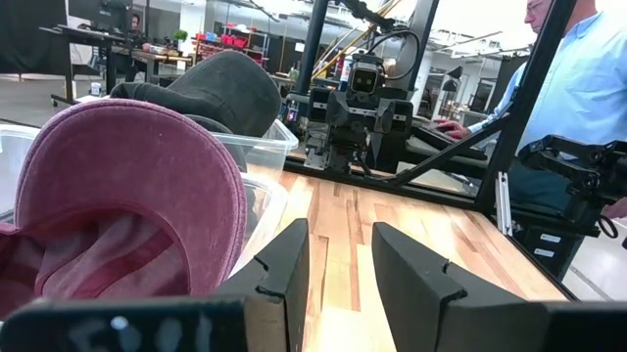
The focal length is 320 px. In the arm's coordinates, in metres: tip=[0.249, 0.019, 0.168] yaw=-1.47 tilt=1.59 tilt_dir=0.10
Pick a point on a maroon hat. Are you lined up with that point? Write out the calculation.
Maroon hat: pixel (128, 196)
Going straight down, the gripper lands: below the picture
Error right in the picture ≈ -0.127 m
Error up in the picture ≈ 0.095 m
Picture right, in the arm's axes = (cos(yaw), sin(yaw)) = (cos(-1.47), sin(-1.47)) = (0.101, -0.995)
Picture up, in the arm's axes = (-sin(yaw), cos(yaw)) = (0.995, 0.101)
Move = error right × picture right + error up × picture up = -0.127 × (0.101, -0.995) + 0.095 × (0.995, 0.101) = (0.082, 0.136) m
Target = tip + move = (0.249, 0.019) + (0.082, 0.136) = (0.331, 0.155) m
Length of the move = √(0.082² + 0.136²) = 0.159 m
Lined up (within 0.02 m)? 0.159 ≥ 0.02, so no
